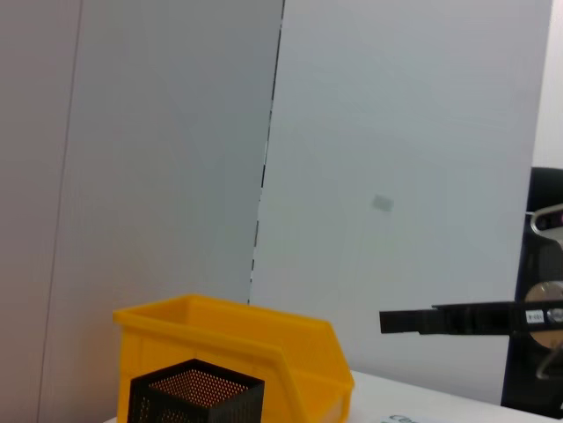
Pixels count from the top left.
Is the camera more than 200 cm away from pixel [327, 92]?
no
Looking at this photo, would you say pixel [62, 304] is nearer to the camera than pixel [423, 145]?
yes
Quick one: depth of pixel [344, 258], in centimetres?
85.2
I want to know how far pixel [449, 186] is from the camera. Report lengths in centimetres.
80.0
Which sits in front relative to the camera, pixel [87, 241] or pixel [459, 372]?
pixel [87, 241]
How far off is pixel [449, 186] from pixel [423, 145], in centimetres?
7.2
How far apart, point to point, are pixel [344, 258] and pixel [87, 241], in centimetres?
42.2
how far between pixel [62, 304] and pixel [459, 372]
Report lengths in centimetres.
56.8
